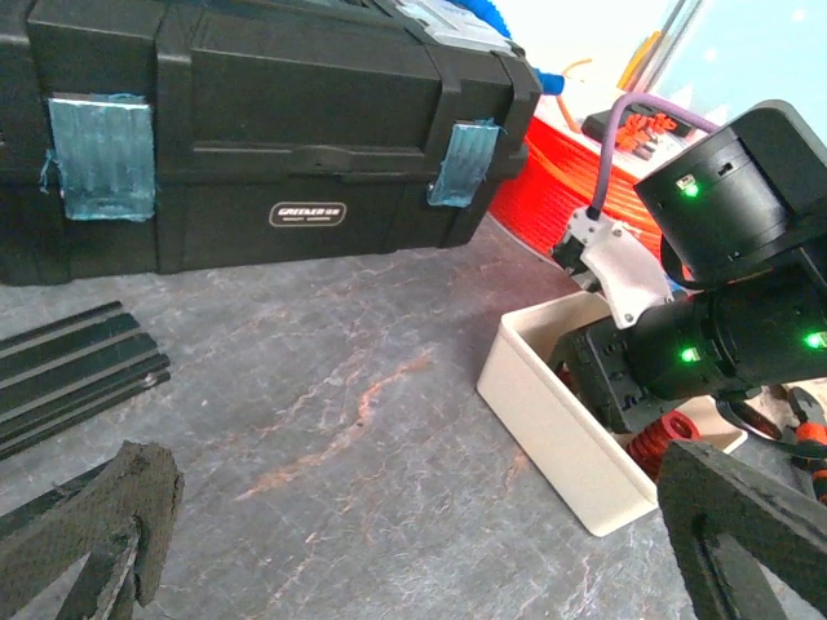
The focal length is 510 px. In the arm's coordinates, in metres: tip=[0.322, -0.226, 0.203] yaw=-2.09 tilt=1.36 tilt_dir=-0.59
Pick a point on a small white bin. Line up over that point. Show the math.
Small white bin: at (578, 457)
Where the gripper would land: below the image
Gap right in the image ~ 0.138 m
Gap up in the image ~ 0.134 m
Image right, in the arm's axes = (cos(yaw), sin(yaw)) = (cos(-2.09), sin(-2.09)) = (-0.496, -0.868)
Image up, in the arm's axes = (-sin(yaw), cos(yaw)) = (0.868, -0.496)
Move = gap right * image right + gap up * image up = 0.138 * (-0.496, -0.868) + 0.134 * (0.868, -0.496) = (0.048, -0.186) m
Target = tip + move = (0.322, -0.226) + (0.048, -0.186) = (0.370, -0.412) m
Distance to move = sqrt(0.048**2 + (-0.186)**2) = 0.192 m
Lined up before the move (within 0.02 m)? 0.192 >= 0.02, so no
